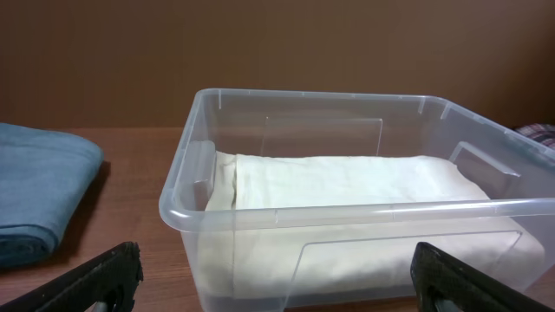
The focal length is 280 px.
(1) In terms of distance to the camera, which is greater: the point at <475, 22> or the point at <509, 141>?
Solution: The point at <475, 22>.
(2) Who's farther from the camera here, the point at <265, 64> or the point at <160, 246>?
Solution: The point at <265, 64>.
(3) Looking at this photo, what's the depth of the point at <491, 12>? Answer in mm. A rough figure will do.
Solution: ~596 mm.
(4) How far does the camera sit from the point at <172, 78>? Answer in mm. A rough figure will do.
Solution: ~547 mm.
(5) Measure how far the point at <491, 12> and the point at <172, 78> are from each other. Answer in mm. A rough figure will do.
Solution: ~682 mm.
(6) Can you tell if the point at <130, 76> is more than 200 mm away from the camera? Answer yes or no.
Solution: Yes.
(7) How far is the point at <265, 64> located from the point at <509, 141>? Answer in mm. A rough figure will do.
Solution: ~418 mm.
